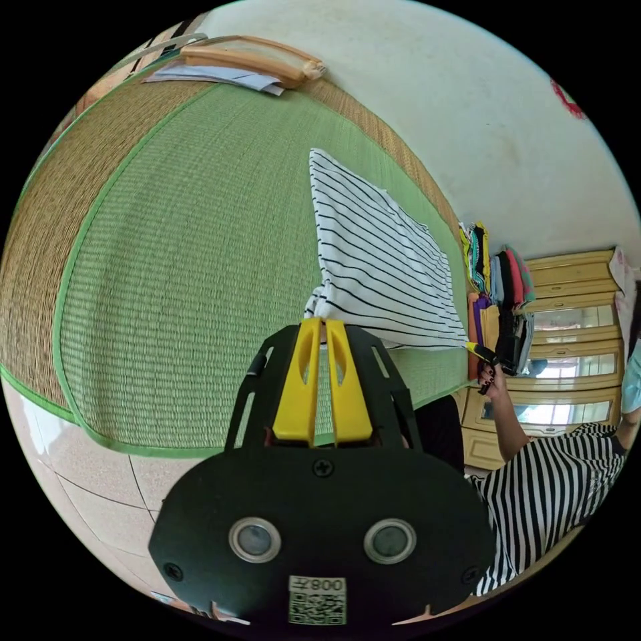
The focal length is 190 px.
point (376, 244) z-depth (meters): 0.334
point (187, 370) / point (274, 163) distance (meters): 0.321
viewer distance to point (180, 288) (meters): 0.160
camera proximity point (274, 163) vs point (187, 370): point (187, 370)
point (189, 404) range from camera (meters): 0.154
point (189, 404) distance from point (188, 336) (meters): 0.069
